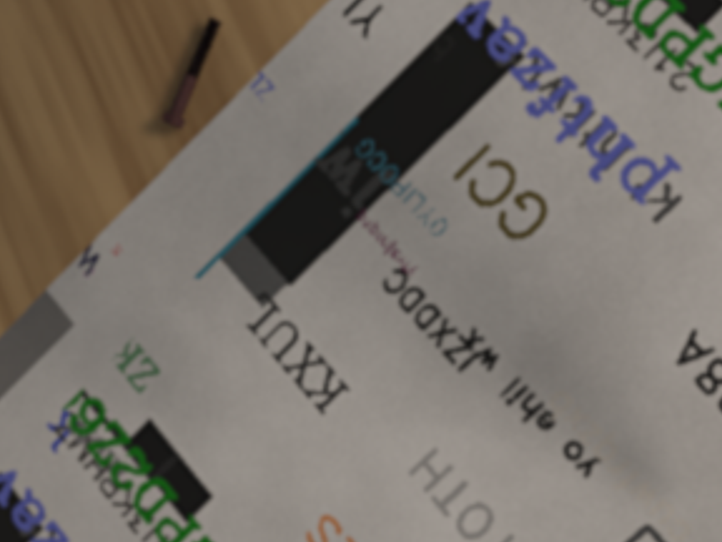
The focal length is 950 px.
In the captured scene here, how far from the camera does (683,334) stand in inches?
6.91

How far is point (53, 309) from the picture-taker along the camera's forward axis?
0.216m

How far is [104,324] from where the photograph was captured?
0.212 metres

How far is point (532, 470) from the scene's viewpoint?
0.182 meters

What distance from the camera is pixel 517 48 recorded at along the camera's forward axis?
190 mm

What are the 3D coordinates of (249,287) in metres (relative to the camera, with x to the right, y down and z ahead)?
(-0.023, 0.003, 0.203)

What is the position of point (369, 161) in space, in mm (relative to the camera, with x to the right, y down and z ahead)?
(2, -22, 197)

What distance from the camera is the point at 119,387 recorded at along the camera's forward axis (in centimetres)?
21.0

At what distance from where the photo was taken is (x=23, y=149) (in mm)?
222

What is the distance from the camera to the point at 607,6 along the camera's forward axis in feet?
0.608
